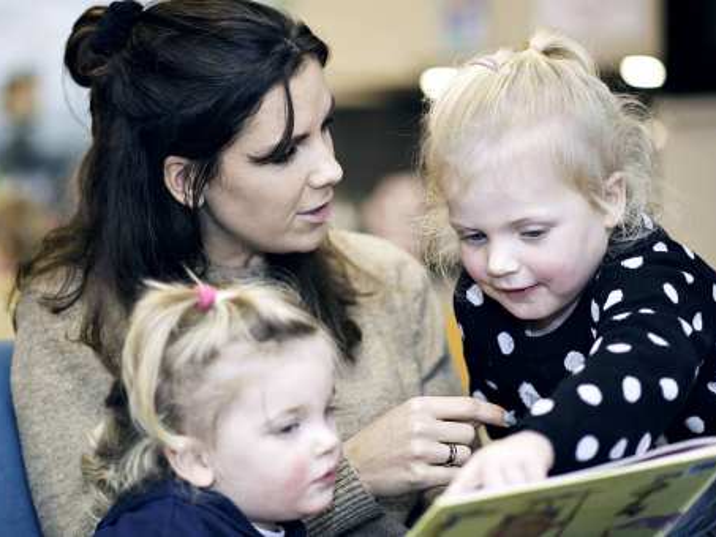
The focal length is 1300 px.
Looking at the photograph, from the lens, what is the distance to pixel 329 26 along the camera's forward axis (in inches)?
196

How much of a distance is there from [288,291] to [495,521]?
1.87 ft

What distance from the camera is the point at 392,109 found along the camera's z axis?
193 inches

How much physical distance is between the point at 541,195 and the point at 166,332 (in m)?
0.43

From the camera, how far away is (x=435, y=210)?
164cm

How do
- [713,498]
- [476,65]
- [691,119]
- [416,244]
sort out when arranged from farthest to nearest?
[691,119] > [416,244] > [476,65] > [713,498]

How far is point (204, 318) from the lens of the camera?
1.35 meters

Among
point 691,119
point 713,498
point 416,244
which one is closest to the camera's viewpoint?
point 713,498

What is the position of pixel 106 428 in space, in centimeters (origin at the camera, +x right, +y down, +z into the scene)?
(-29, 18, 147)

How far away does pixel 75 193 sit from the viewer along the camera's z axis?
73.3 inches

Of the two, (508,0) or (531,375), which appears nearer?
(531,375)

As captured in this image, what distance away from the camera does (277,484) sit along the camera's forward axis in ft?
4.33

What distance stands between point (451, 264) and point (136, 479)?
1.69ft

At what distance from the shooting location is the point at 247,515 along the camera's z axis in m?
1.36

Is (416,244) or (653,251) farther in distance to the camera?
(416,244)

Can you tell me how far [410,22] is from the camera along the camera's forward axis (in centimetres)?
491

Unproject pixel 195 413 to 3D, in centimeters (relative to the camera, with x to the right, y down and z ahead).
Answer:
(-17, 15, 134)

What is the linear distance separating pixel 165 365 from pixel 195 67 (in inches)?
18.6

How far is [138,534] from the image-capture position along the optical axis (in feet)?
4.25

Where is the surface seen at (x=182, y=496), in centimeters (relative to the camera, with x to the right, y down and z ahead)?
(-18, 23, 133)

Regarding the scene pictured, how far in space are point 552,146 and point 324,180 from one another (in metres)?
0.33

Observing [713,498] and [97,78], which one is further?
[97,78]

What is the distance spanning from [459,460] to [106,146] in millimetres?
635
